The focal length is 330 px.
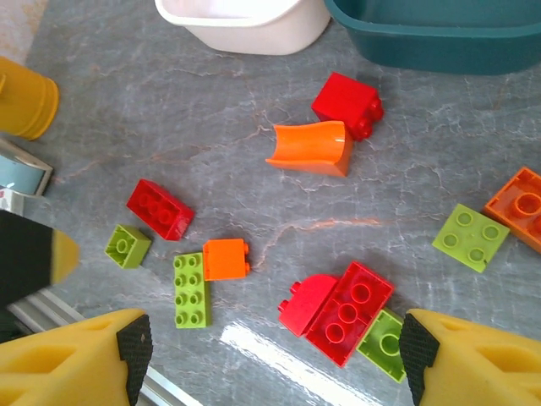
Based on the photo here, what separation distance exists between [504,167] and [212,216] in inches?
9.05

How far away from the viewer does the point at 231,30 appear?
0.26m

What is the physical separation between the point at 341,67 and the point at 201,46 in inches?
6.34

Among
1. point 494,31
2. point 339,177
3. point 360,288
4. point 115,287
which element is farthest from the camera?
point 115,287

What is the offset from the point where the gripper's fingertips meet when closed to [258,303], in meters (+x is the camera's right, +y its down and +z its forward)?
(-0.013, 0.049, 0.178)

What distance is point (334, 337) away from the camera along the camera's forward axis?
0.22 meters

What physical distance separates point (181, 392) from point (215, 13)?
0.37 meters

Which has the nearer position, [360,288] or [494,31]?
[494,31]

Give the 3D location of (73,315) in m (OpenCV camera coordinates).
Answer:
(-0.218, 0.125, 0.357)

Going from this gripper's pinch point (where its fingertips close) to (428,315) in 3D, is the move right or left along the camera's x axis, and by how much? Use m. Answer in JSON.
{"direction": "right", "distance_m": 0.039}

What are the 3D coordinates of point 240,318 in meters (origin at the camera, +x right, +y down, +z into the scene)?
(-0.028, 0.098, 0.275)

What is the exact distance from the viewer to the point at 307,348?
248 mm

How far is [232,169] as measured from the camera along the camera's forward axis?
12.01 inches

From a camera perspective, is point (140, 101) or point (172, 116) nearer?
point (172, 116)

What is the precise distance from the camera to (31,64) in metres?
0.49

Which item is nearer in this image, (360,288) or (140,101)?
(360,288)

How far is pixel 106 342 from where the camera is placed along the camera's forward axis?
71mm

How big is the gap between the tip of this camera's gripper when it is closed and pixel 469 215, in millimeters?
163

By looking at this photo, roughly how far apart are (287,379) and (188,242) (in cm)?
14.6

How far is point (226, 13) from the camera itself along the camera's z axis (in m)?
0.34

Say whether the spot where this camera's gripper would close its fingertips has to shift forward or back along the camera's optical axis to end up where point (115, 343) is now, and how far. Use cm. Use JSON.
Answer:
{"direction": "back", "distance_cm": 1.9}

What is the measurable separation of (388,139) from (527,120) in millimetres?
88

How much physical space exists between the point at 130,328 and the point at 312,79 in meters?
0.26

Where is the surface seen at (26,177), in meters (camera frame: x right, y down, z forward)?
(-0.291, -0.027, 0.385)

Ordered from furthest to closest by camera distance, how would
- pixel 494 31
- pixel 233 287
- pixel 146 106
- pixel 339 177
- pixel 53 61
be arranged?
pixel 53 61 > pixel 146 106 > pixel 233 287 > pixel 339 177 > pixel 494 31

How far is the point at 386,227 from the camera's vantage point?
240 mm

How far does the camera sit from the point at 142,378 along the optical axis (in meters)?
0.09
